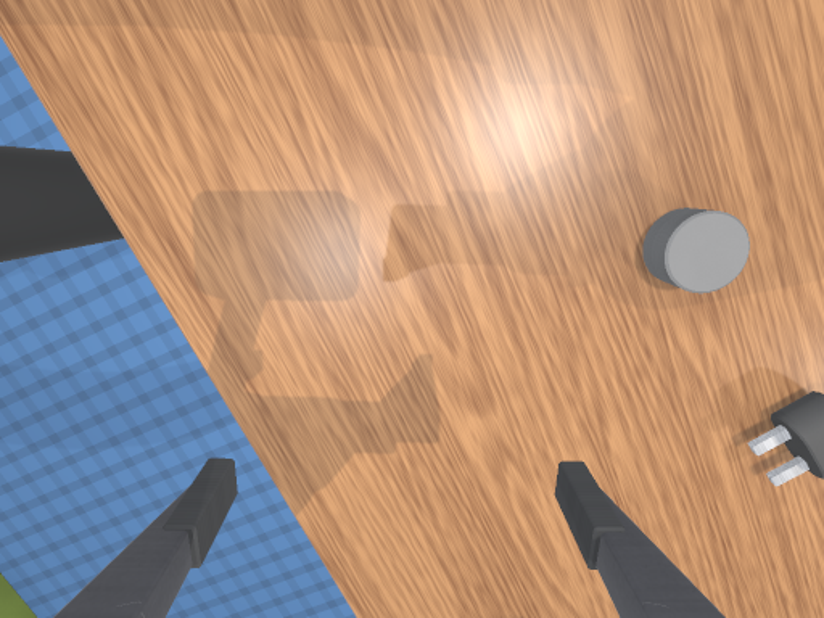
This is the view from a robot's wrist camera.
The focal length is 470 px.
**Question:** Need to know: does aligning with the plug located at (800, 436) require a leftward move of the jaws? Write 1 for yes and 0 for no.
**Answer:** 0

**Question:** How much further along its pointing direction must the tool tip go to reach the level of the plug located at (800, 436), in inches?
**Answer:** 4.2 inches

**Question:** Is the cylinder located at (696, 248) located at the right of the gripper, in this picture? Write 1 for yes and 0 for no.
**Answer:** 1

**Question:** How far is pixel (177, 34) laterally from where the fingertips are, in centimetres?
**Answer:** 9.7 centimetres left

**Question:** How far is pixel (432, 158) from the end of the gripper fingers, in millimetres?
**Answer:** 157 millimetres

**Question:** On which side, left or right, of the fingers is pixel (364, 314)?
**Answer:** left

